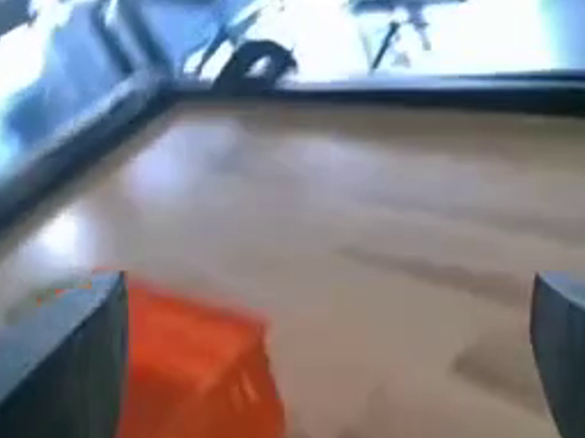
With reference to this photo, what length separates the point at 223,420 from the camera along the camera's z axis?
0.29 meters

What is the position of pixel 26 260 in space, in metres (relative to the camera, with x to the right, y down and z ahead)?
(-0.226, 0.034, 0.625)

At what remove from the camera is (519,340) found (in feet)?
1.02

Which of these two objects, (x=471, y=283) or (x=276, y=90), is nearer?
(x=471, y=283)

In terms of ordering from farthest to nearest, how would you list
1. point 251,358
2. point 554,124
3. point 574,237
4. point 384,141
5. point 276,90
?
1. point 276,90
2. point 384,141
3. point 554,124
4. point 574,237
5. point 251,358

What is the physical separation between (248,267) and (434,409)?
18.0 centimetres

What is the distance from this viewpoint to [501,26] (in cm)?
254.2

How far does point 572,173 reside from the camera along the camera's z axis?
0.39 m

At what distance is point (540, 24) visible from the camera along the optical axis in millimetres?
2438

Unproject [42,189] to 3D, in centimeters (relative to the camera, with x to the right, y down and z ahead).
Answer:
(-24.8, -3.0, 72.7)

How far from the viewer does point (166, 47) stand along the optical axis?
324.6 cm

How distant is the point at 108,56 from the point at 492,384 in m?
3.06

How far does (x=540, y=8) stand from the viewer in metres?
2.54

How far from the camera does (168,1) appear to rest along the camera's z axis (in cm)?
320.7

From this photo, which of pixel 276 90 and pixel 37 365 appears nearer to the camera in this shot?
pixel 37 365

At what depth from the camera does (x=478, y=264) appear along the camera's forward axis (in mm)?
360

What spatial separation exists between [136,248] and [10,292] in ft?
0.40

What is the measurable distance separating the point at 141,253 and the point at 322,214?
0.15 m

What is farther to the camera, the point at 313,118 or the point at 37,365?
the point at 313,118

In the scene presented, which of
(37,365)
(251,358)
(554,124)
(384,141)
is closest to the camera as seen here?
(37,365)

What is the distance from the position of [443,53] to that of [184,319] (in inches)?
92.84

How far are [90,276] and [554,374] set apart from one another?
0.48 metres

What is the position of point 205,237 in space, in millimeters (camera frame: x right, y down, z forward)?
(-60, 12, 512)
